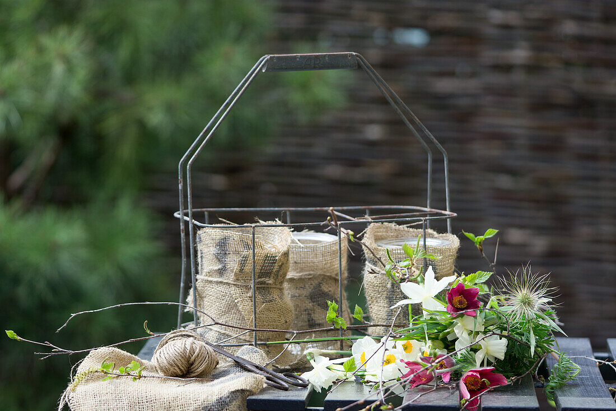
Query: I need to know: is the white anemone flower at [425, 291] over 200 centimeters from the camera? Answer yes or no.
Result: No.
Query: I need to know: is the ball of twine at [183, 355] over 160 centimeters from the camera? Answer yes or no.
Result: No.
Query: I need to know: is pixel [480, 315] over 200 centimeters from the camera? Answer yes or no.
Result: No.
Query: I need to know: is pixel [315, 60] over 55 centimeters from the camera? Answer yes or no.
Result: Yes.
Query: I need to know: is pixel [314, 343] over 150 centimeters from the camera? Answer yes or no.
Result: No.
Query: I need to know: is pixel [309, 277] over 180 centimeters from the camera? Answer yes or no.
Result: No.
